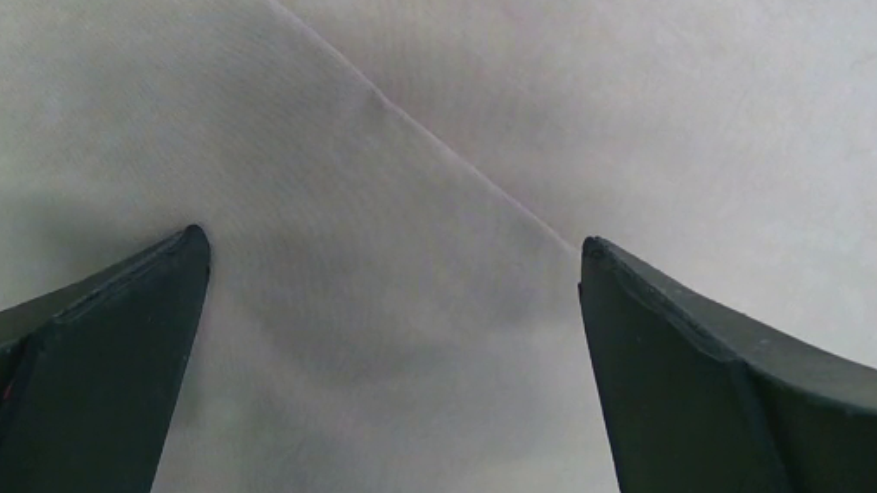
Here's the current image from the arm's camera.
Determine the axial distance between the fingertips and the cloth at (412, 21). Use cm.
5.0
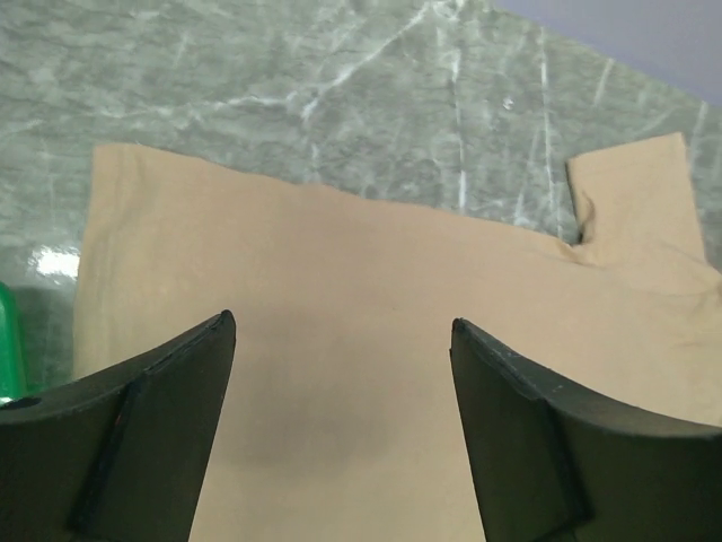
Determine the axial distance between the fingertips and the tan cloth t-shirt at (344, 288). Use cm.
12.1
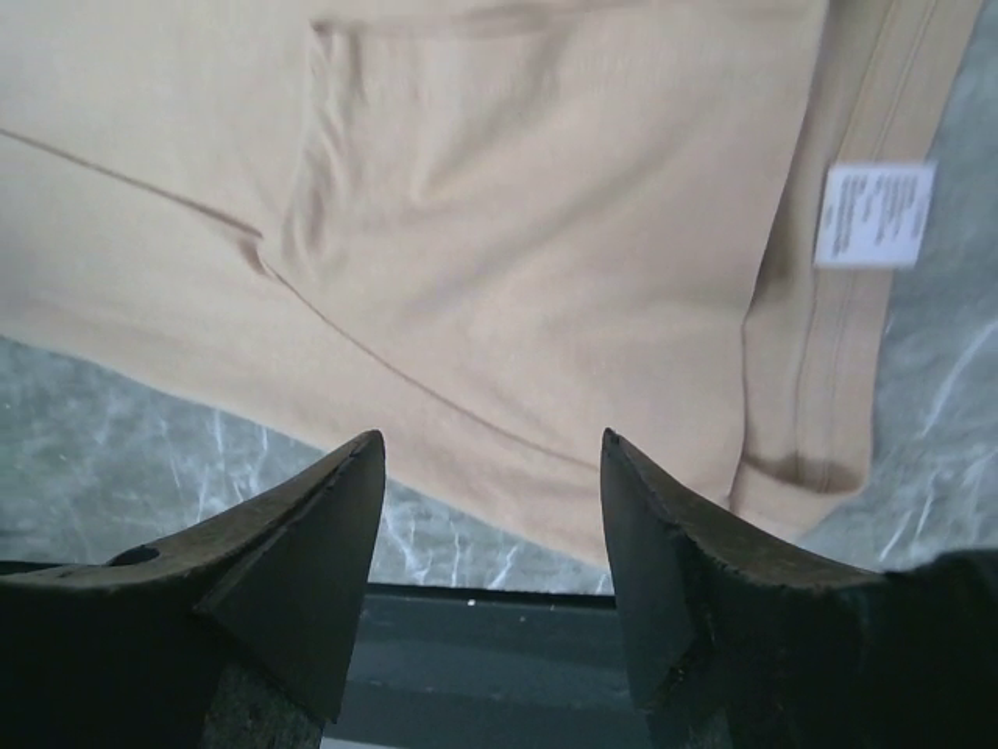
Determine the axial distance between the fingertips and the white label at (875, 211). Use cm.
8.4
